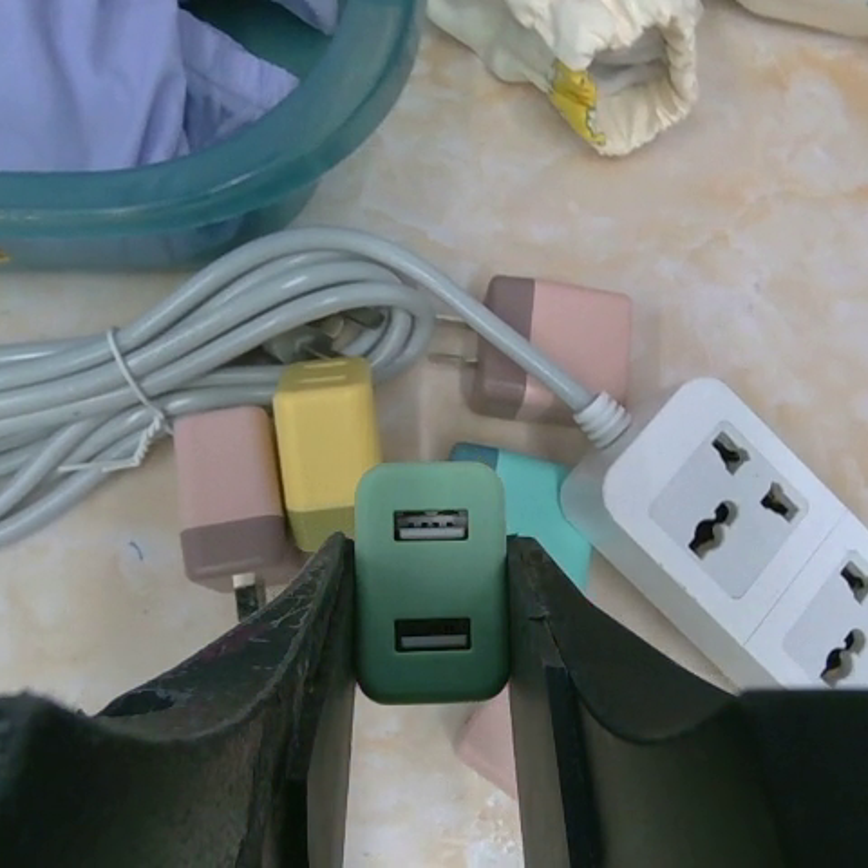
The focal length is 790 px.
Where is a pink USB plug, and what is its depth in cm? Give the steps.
Pixel: (235, 547)
Endpoints: (180, 521), (280, 504)
Span in pixels = sqrt((280 - 180)^2 + (521 - 504)^2) = 101 px
Physical span ≈ 2.7 cm
Distance from the camera = focal length * physical span / span in pixels = 790 * 2.7 / 101 = 21.1 cm
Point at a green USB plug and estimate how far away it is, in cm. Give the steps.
Pixel: (433, 642)
Endpoints: (430, 464), (433, 702)
Span in pixels = sqrt((433 - 430)^2 + (702 - 464)^2) = 238 px
Physical span ≈ 3.9 cm
Distance from the camera = focal length * physical span / span in pixels = 790 * 3.9 / 238 = 12.9 cm
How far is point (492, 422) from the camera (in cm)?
25.9
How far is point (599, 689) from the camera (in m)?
0.075
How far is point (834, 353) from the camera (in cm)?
27.5
